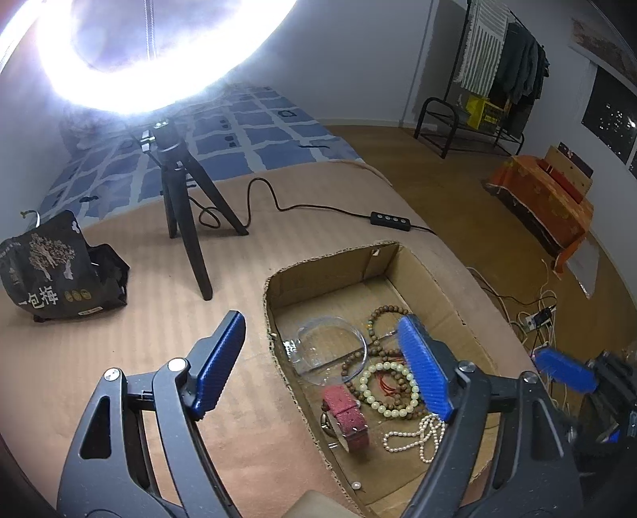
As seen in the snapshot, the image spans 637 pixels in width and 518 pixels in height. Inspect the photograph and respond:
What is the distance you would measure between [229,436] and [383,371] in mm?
170

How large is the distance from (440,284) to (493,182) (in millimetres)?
1379

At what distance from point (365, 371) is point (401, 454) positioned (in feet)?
0.33

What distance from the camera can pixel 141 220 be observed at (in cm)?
34.0

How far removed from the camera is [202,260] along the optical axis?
260mm

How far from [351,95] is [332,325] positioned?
169.3 cm

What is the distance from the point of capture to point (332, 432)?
18.3 centimetres

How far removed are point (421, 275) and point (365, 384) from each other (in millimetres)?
132

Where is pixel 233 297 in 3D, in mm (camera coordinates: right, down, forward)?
(-103, 56, 277)

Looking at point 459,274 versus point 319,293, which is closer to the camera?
point 319,293

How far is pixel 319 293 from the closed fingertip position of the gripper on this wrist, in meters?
0.15

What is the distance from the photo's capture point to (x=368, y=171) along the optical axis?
51.6cm

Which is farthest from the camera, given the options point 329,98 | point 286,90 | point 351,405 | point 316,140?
point 329,98

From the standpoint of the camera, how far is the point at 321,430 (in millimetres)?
184

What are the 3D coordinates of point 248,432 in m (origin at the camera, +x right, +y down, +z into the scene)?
(-0.067, 0.170, 0.177)

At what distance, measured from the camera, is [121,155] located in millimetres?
520

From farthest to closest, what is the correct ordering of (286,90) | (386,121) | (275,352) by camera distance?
(386,121), (286,90), (275,352)

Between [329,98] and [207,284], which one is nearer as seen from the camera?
[207,284]

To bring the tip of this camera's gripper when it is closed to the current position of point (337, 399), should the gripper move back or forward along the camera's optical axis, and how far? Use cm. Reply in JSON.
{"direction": "forward", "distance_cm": 3.5}

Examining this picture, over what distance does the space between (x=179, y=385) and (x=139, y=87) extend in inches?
8.70

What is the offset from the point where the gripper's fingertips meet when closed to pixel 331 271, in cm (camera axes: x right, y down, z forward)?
(1.3, -1.3, 13.3)

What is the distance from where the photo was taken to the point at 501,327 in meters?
0.29

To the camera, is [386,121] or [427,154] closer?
[427,154]

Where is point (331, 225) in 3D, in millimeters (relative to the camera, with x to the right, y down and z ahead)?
(19, -40, 381)

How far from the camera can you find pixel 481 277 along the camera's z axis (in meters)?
0.77

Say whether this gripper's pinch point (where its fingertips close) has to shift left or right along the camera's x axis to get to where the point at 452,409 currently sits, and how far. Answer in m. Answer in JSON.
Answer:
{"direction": "right", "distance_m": 0.039}

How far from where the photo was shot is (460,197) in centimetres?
115.8
